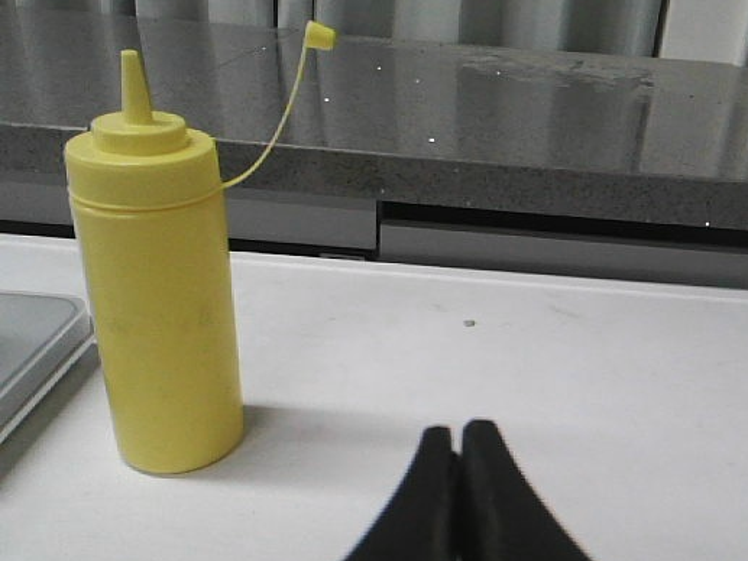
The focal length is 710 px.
The distance from the gripper fingertips to the bottle at column 156, row 292 is what (cm)? A rough figure will do. 24 centimeters.
How far forward along the approach axis does the scale at column 35, row 352 sit relative to the gripper's fingertips (cm)? A rough figure will do. 25 centimeters.
What lateral offset do the fingertips have to make up to be aligned with the scale at column 35, row 352 (cm)? A rough figure will do. Left by 23 centimeters.
